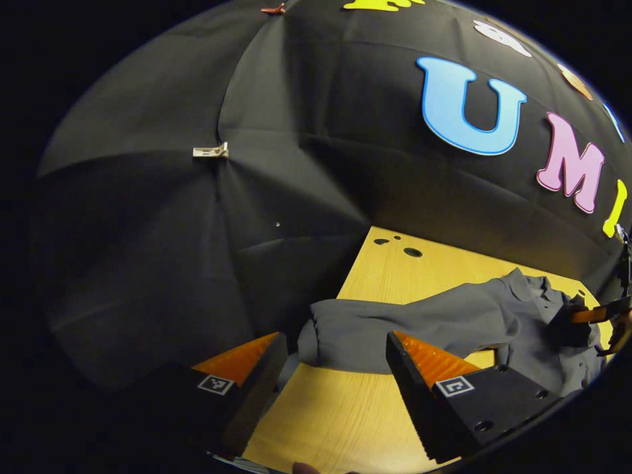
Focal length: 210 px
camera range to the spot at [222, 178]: 46.7cm
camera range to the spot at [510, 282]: 37.5cm
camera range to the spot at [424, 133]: 42.1cm
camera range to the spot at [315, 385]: 16.7cm
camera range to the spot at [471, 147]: 37.8cm
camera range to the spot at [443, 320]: 25.2cm
